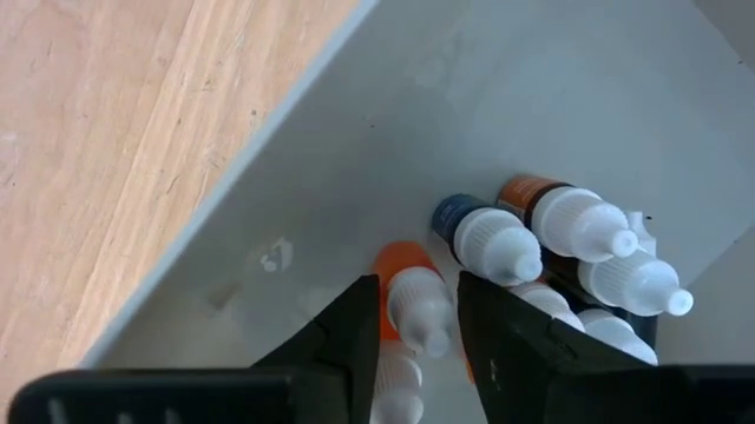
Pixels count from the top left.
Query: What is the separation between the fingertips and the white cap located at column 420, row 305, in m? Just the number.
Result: 0.019
